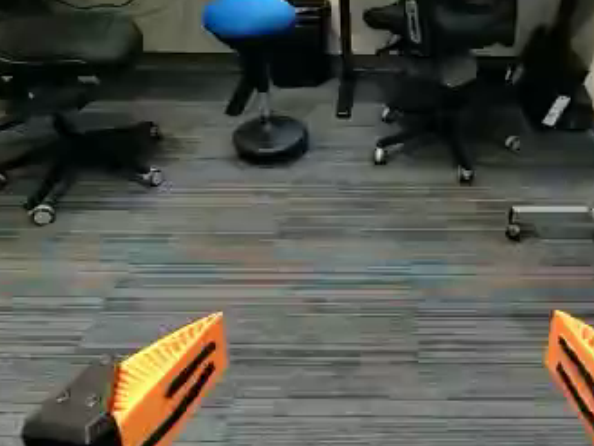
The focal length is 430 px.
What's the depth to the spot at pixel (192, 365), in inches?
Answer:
6.8 inches, roughly.
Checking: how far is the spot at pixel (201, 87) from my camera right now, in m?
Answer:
2.604 meters or so.
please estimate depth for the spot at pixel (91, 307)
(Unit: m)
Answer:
Roughly 1.393 meters.
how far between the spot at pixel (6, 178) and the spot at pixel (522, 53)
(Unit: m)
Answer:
roughly 2.520 meters
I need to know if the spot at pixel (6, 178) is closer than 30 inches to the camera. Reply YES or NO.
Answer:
NO.
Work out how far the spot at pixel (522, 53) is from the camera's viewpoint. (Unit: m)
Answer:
2.244 meters from the camera.
